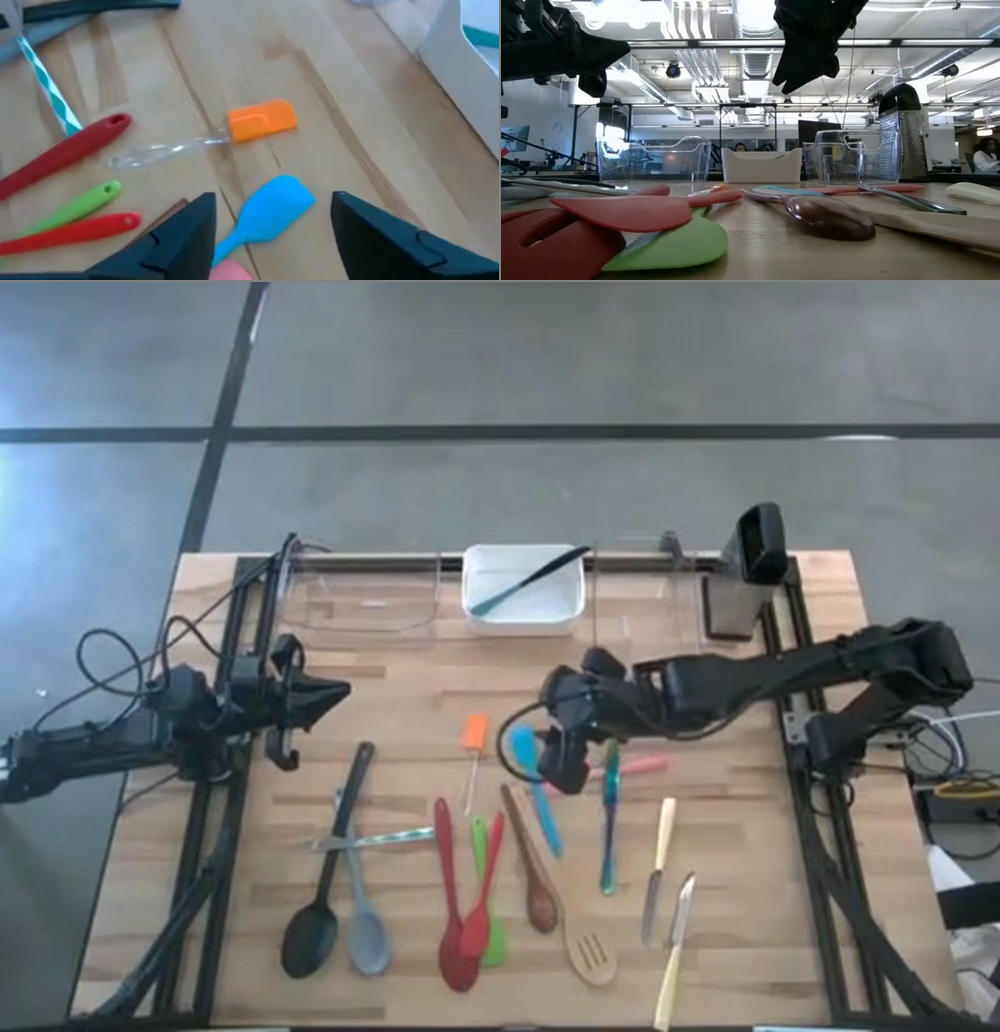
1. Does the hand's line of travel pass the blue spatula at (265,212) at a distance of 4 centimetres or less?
no
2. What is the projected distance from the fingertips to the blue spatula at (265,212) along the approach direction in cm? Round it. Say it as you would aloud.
thirteen centimetres
